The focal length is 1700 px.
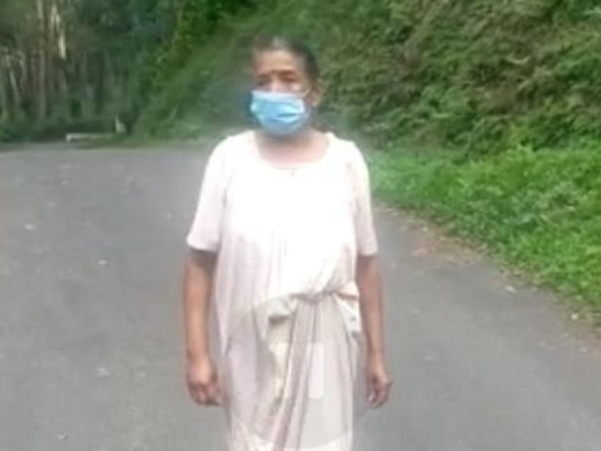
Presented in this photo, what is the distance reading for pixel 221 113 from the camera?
33406mm

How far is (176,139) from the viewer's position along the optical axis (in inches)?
1260

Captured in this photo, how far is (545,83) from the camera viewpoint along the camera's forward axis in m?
18.4

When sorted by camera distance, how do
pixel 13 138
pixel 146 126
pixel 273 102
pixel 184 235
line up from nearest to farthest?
pixel 273 102 → pixel 184 235 → pixel 146 126 → pixel 13 138

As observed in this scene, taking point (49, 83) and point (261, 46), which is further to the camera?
point (49, 83)

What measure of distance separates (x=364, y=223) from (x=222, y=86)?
29464mm

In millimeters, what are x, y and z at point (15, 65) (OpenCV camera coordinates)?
(-10855, -6102, 64809)

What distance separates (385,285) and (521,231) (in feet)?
5.33

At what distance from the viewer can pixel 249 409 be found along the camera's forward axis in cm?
481

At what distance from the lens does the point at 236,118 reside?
32.3m

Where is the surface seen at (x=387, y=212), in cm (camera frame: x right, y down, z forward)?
(81, -13, 1588)

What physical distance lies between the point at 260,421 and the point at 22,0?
57958 millimetres

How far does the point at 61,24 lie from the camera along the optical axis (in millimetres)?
64559

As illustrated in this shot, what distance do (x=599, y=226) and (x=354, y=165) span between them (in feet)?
26.3

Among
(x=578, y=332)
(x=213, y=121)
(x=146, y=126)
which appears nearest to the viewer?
(x=578, y=332)

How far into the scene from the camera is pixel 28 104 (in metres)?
67.8

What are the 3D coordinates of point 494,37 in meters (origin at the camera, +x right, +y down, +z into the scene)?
(2.36, -2.28, 20.59)

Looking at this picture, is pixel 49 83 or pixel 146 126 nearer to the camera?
pixel 146 126

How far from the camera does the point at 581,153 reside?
15.2m

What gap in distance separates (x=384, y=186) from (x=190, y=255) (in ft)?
40.1

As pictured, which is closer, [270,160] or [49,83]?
[270,160]

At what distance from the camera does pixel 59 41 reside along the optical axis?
6506 cm

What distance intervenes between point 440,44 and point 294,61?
1765 centimetres
